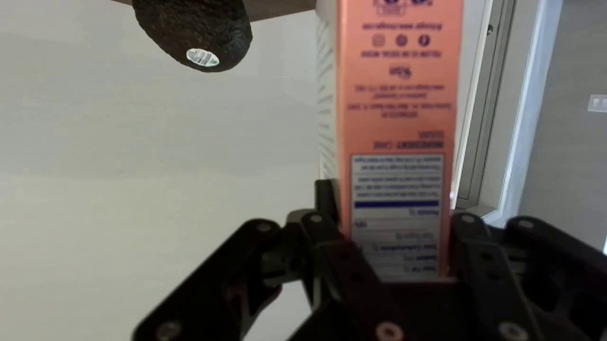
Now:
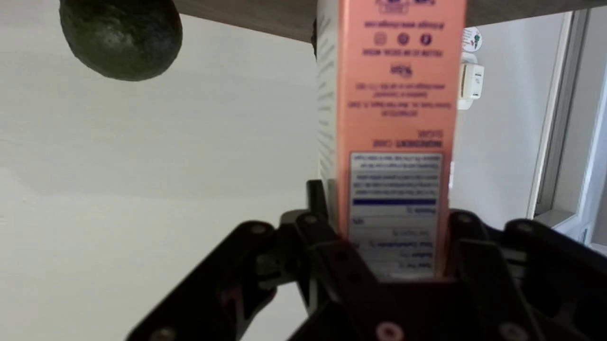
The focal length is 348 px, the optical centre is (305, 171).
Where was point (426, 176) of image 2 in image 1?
moved
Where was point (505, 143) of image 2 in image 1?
hidden
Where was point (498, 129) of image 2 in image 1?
hidden
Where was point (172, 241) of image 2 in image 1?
[42, 221]
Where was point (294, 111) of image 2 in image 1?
[189, 92]
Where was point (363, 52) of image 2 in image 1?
moved
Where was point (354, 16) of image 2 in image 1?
moved
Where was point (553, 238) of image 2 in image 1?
on the gripper
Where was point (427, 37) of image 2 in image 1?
moved
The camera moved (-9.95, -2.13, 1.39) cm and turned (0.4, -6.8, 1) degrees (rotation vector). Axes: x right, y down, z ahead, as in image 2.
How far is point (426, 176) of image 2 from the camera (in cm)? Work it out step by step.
In image 1: it moved, so can't triangulate
Estimated depth ≈ 13.3 cm
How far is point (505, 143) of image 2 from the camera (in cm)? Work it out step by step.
In image 1: hidden, so can't triangulate
Estimated depth ≈ 110.8 cm
